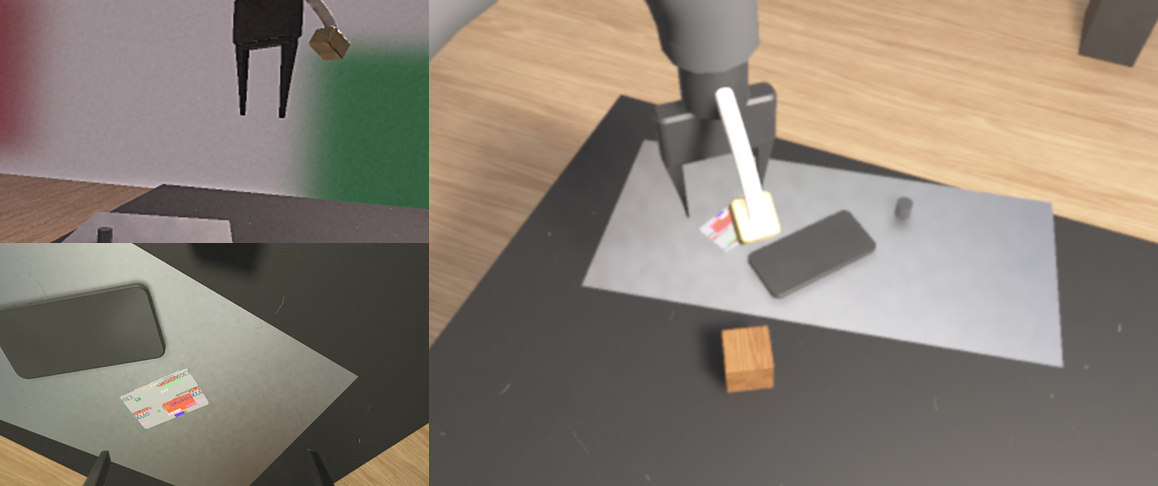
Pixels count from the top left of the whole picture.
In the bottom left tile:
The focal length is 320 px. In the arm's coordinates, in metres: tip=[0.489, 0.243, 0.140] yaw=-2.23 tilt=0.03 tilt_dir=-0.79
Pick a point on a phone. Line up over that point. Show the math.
Phone: pixel (81, 332)
Spot straight below the gripper: (210, 280)
Gap right in the image ≈ -0.123 m
Gap up in the image ≈ -0.049 m
Image right, in the arm's axes = (cos(yaw), sin(yaw)) = (cos(-2.23), sin(-2.23)) = (-0.612, -0.790)
Image up, in the arm's axes = (-sin(yaw), cos(yaw)) = (0.790, -0.612)
Move = gap right × image right + gap up × image up = -0.123 × (-0.612, -0.790) + (-0.049) × (0.790, -0.612) = (0.037, 0.127) m
Target = tip + move = (0.489, 0.243) + (0.037, 0.127) = (0.526, 0.370) m
Length of the move = √(0.037² + 0.127²) = 0.132 m
Lined up already (within 0.02 m)? 0.132 ≥ 0.02, so no
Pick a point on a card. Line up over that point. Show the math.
Card: pixel (164, 399)
Spot straight below the gripper: (210, 280)
Gap right in the image ≈ -0.050 m
Gap up in the image ≈ -0.135 m
Image right, in the arm's axes = (cos(yaw), sin(yaw)) = (cos(-2.23), sin(-2.23)) = (-0.612, -0.790)
Image up, in the arm's axes = (-sin(yaw), cos(yaw)) = (0.790, -0.612)
Move = gap right × image right + gap up × image up = -0.050 × (-0.612, -0.790) + (-0.135) × (0.790, -0.612) = (-0.076, 0.122) m
Target = tip + move = (0.489, 0.243) + (-0.076, 0.122) = (0.413, 0.365) m
Length of the move = √((-0.076)² + 0.122²) = 0.144 m
Lined up already (within 0.02 m)? 0.144 ≥ 0.02, so no
